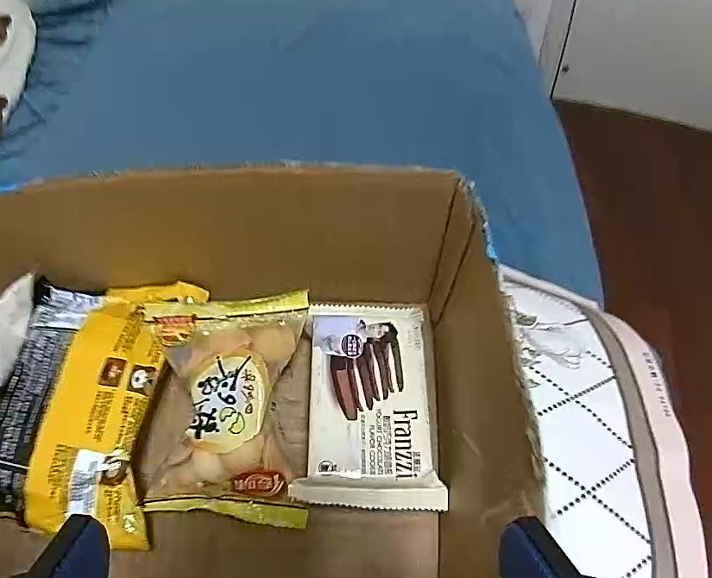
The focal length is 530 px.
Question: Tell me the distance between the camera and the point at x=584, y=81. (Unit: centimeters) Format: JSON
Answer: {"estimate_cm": 154.5}

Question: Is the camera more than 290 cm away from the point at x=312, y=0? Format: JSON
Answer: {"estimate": false}

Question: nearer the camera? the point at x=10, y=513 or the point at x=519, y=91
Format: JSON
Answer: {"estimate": "point at x=10, y=513"}

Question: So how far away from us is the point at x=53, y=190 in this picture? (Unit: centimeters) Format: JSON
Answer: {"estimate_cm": 25.2}

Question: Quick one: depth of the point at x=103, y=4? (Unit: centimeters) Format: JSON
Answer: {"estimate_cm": 118.8}

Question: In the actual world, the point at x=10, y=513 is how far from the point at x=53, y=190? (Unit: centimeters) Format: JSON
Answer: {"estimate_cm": 18.1}

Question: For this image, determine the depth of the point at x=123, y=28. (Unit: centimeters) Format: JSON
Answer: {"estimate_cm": 112.4}

